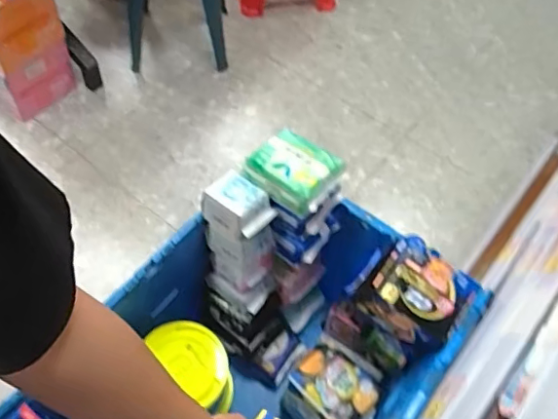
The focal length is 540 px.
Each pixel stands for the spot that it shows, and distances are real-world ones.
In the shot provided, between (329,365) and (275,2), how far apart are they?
6.211ft

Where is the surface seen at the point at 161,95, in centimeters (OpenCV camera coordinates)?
(-44.4, -42.7, 201.6)

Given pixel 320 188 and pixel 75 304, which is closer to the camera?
pixel 75 304

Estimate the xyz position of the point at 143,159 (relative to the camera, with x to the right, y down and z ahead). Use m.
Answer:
(-0.471, -0.174, 1.857)

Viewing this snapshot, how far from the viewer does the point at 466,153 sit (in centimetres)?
209.8

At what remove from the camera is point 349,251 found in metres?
0.997

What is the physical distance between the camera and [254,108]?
2.021 metres

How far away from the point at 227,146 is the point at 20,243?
1.540 m

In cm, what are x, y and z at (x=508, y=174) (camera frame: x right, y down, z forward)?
(81.7, -12.3, 200.8)

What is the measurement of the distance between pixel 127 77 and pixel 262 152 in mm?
1409

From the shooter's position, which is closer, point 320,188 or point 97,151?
point 320,188

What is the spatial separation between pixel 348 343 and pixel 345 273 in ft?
0.492

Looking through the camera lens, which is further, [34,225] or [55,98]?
[55,98]

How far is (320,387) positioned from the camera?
82.9cm

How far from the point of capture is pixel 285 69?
83.81 inches

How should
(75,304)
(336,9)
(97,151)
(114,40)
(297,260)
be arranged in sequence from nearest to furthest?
(75,304) < (297,260) < (97,151) < (114,40) < (336,9)

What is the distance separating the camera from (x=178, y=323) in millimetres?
816

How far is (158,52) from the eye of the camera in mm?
2171

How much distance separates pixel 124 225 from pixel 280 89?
2.661 ft

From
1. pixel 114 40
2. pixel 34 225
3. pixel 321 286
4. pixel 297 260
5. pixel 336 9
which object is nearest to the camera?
pixel 34 225

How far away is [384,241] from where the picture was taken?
0.867 metres

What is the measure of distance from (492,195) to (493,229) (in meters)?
0.433

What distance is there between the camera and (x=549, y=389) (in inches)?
14.83
